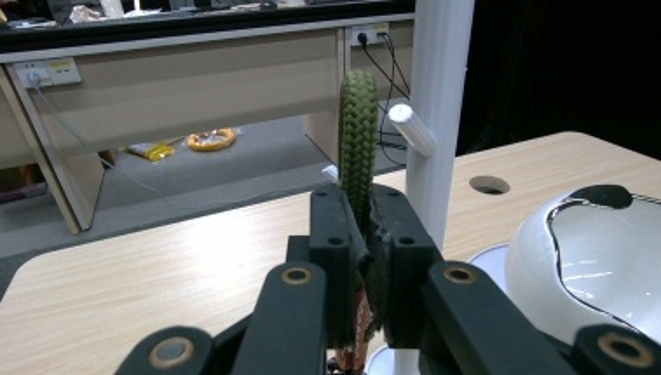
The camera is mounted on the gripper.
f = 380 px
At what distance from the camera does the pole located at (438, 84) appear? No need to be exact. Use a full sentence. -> Seen from the camera, the pole located at (438, 84) lies at a depth of 6 in.
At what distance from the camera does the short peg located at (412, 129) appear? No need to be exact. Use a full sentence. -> Seen from the camera, the short peg located at (412, 129) lies at a depth of 4 in.
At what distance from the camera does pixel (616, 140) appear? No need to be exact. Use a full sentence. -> Seen from the camera, pixel (616, 140) lies at a depth of 43 in.
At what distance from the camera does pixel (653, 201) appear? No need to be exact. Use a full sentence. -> Seen from the camera, pixel (653, 201) lies at a depth of 10 in.
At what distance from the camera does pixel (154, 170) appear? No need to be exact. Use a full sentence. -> Seen from the camera, pixel (154, 170) lies at a depth of 80 in.
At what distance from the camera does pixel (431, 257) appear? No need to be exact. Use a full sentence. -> Seen from the camera, pixel (431, 257) lies at a depth of 3 in.
